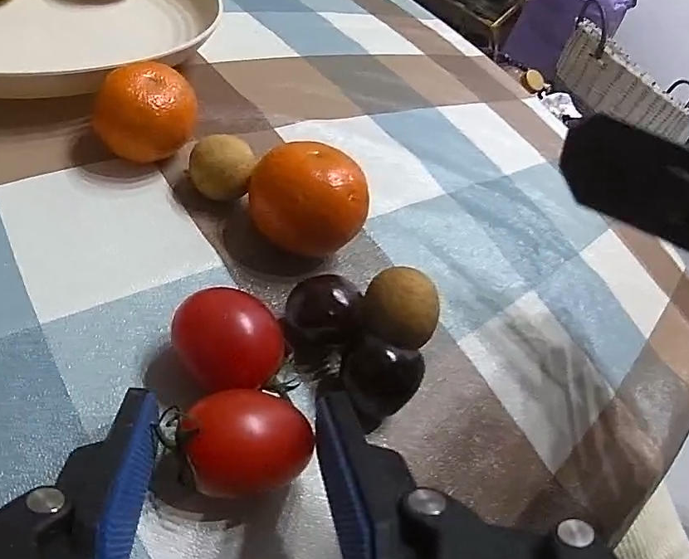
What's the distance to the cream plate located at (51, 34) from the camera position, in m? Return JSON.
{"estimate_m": 0.218}

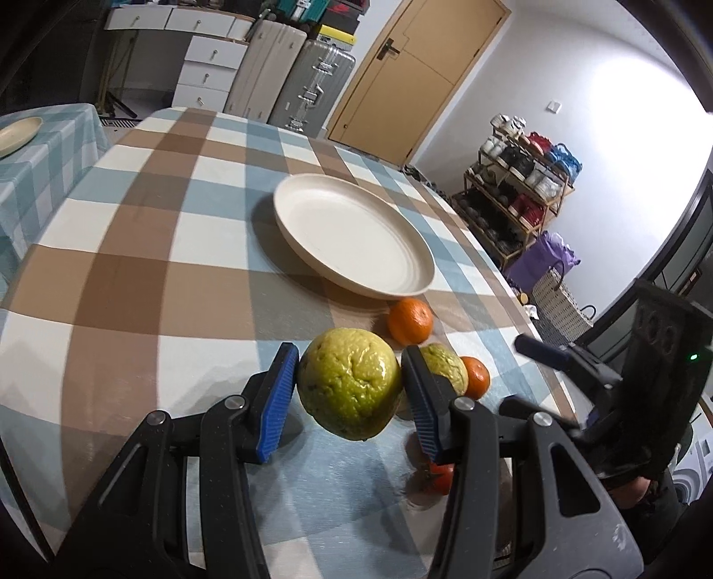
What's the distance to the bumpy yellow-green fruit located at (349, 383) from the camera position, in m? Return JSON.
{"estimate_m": 0.102}

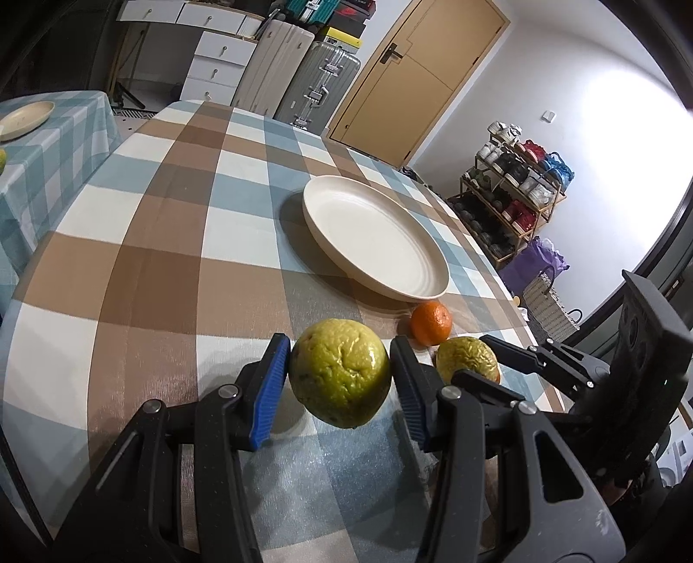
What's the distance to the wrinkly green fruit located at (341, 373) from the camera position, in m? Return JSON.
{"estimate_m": 0.098}

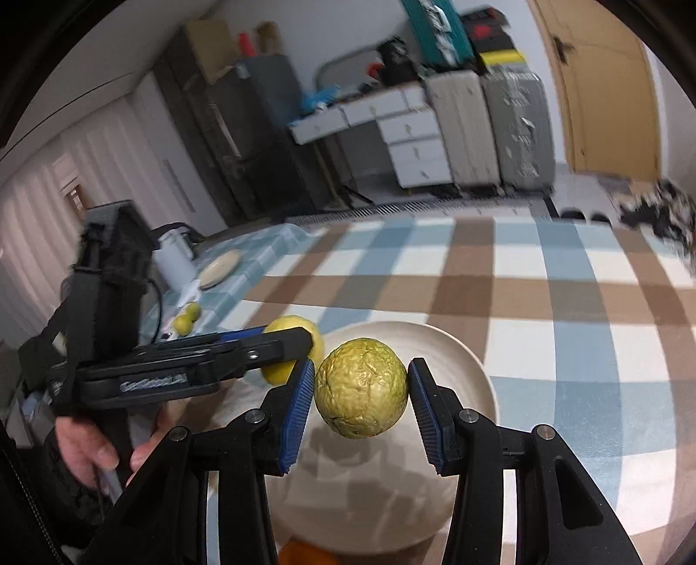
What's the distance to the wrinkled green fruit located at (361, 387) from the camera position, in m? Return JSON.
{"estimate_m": 0.101}

